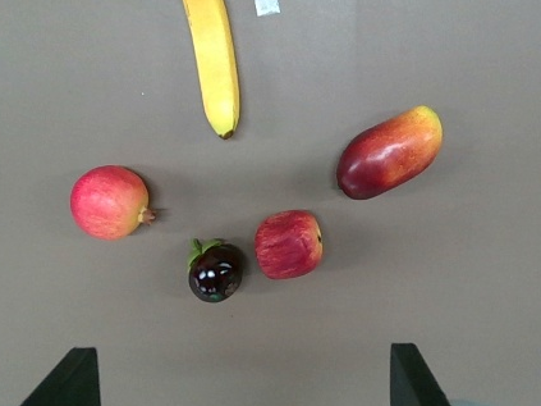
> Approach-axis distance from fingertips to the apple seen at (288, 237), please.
335 mm
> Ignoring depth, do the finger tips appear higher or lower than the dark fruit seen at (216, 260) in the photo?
lower
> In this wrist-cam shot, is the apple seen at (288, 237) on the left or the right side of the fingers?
right
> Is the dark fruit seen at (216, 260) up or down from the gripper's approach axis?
down
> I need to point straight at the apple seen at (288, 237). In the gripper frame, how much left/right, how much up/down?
right by 19 mm, down by 36 mm
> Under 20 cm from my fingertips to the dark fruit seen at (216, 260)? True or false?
false
